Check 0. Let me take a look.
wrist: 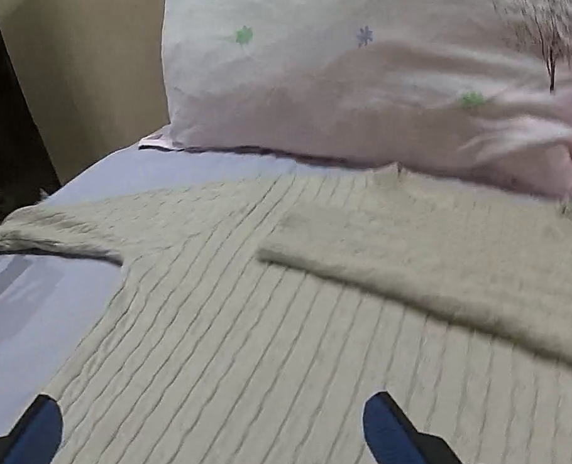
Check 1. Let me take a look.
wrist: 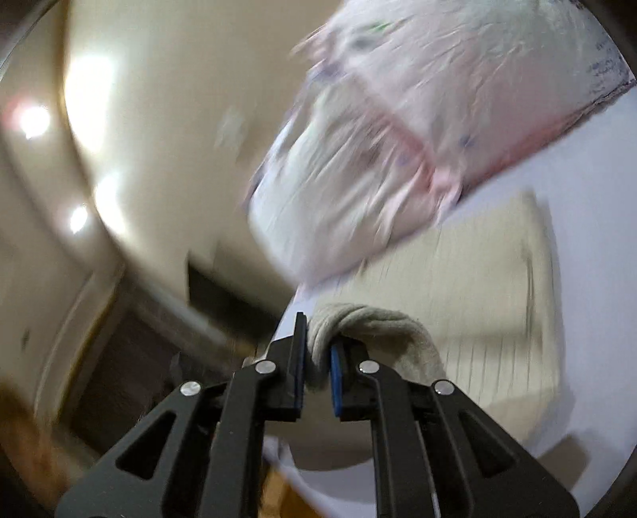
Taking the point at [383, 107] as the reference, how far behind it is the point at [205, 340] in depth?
around 287.0 centimeters
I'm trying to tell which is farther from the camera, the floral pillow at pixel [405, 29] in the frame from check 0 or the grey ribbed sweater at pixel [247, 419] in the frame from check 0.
the floral pillow
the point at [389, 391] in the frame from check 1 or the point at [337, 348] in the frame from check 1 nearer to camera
the point at [389, 391] in the frame from check 1
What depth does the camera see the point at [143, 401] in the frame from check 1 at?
around 257.2 centimeters
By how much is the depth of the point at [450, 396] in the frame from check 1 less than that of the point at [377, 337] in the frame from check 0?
17.7 centimeters
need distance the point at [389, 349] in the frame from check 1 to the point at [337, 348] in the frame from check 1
around 4.2 centimeters
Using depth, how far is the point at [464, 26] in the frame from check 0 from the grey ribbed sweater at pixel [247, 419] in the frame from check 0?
around 42.9 centimeters
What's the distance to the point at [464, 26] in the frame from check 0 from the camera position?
around 34.4 centimeters
